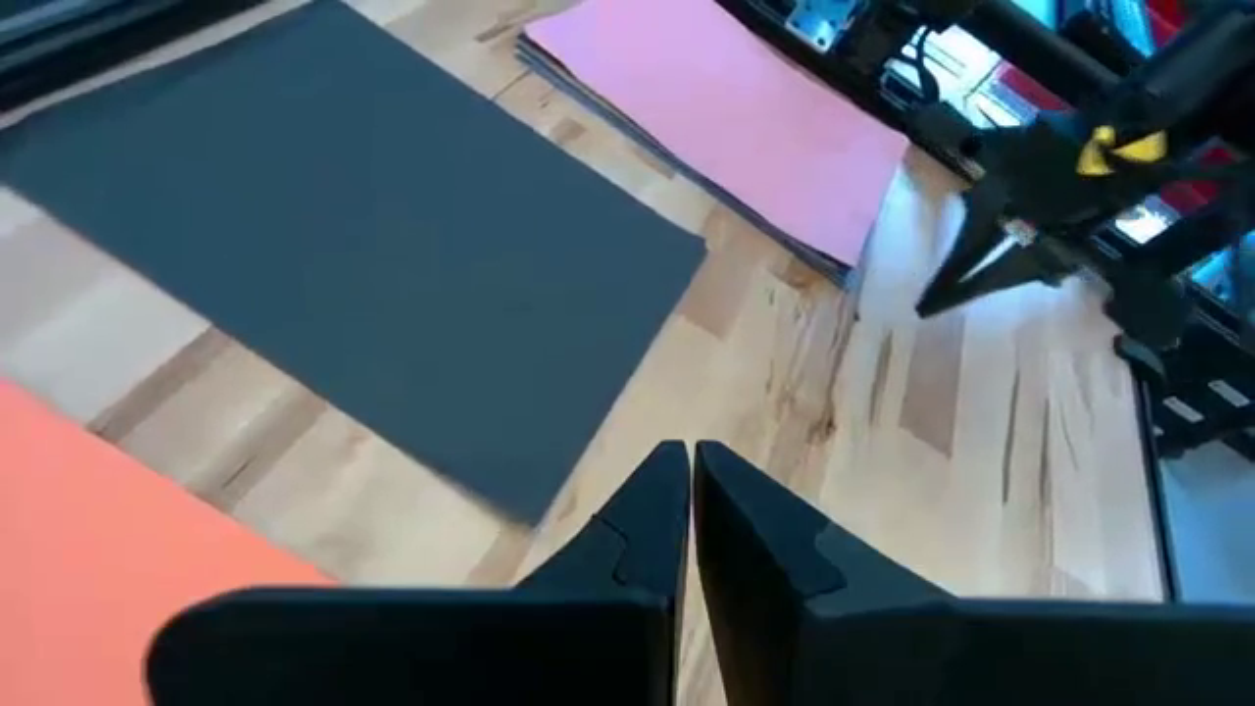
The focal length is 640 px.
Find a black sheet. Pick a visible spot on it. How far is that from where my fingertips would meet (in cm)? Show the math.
Where the fingertips would meet: at (693, 470), depth ≈ 11.0 cm
Black sheet: at (359, 216), depth ≈ 34.1 cm
Forward = object depth − fingertip depth = 34.1 − 11.0 = 23.1 cm
Right of the fingertips ≈ -15.8 cm
Down from the fingertips ≈ -9.6 cm
Distance = √(forward² + right² + down²) = √(23.1² + (-15.8)² + (-9.6)²) = 29.6 cm
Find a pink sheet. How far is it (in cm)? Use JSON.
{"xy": [663, 55], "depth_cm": 53.0}
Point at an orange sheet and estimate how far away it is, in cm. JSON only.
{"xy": [120, 550], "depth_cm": 22.7}
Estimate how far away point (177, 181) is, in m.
0.310
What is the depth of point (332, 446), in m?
0.275
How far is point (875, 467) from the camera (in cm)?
39.4
